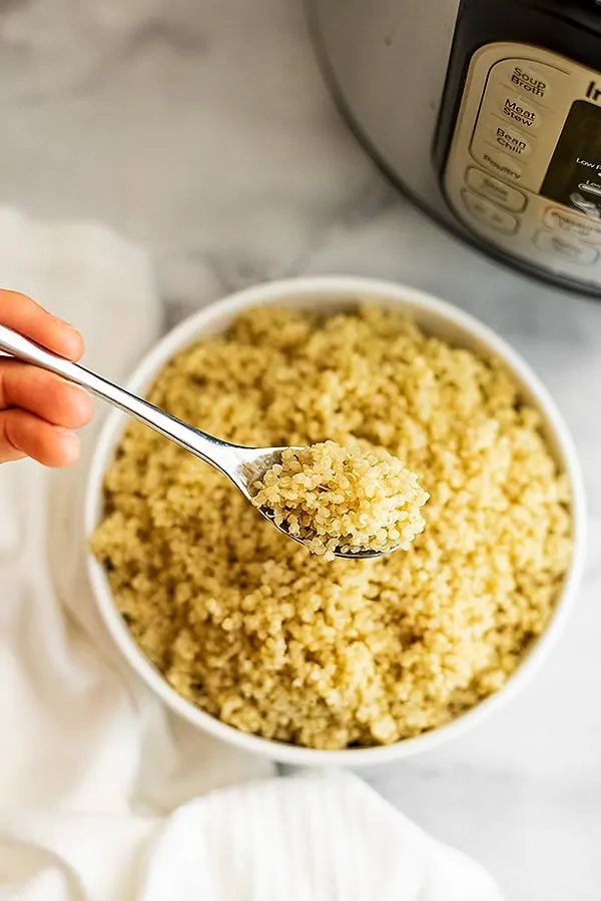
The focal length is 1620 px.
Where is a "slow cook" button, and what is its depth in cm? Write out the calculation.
Location: (495, 190)
Edges: (466, 173), (524, 207)
Apparent span = sqrt((524 - 466)^2 + (207 - 173)^2) = 67 px
Actual span ≈ 2.1 cm
Distance = focal length * actual span / apparent span = 1620 * 2.1 / 67 = 50.8 cm
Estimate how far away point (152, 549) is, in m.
0.531
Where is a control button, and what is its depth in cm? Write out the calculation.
Location: (527, 78)
Edges: (490, 70), (560, 86)
Apparent span = sqrt((560 - 490)^2 + (86 - 70)^2) = 72 px
Actual span ≈ 2.0 cm
Distance = focal length * actual span / apparent span = 1620 * 2.0 / 72 = 45.0 cm
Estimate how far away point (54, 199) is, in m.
0.604
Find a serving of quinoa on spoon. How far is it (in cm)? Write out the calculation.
Location: (343, 500)
Edges: (254, 484), (421, 514)
Apparent span = sqrt((421 - 254)^2 + (514 - 484)^2) = 170 px
Actual span ≈ 4.9 cm
Distance = focal length * actual span / apparent span = 1620 * 4.9 / 170 = 46.7 cm
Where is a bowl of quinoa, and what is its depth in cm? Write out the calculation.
Location: (318, 609)
Edges: (125, 657), (546, 392)
Apparent span = sqrt((546 - 125)^2 + (657 - 392)^2) = 497 px
Actual span ≈ 16.2 cm
Distance = focal length * actual span / apparent span = 1620 * 16.2 / 497 = 52.8 cm
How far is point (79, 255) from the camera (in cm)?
58.4
